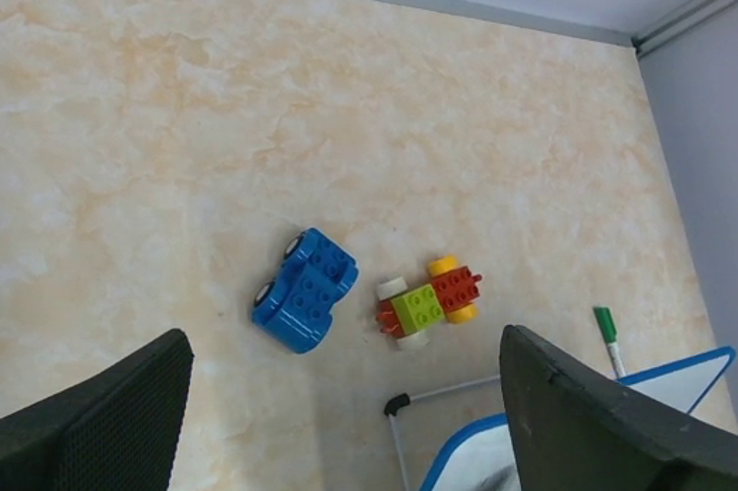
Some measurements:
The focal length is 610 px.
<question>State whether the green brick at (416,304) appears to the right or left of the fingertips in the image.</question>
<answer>Right.</answer>
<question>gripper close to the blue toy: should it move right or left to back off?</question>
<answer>Right.</answer>
